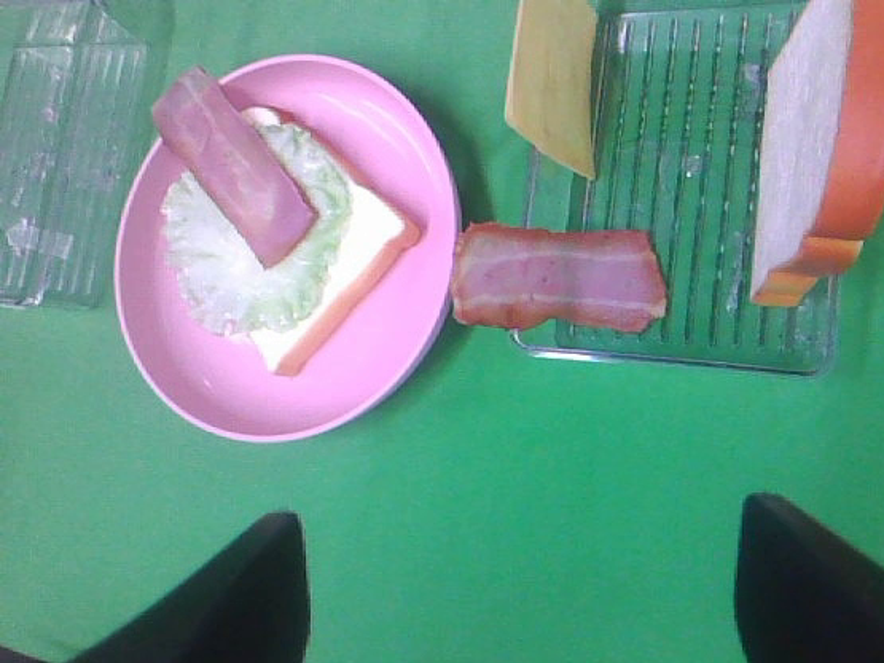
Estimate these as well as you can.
Which way would a fan aimed from the bread at [840, 78] at the bacon strip at [518, 278] push the air, left or right as seen by the camera?
left
Nudge the bread at [840, 78] a little rightward in the picture: are the bacon strip at [518, 278] and the bread at [840, 78] then closer together or further apart?
further apart
